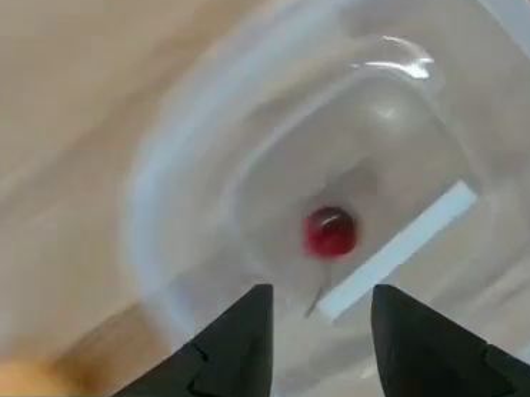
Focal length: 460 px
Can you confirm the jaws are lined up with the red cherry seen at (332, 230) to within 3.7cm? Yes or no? yes
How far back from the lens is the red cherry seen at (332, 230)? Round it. ~21cm
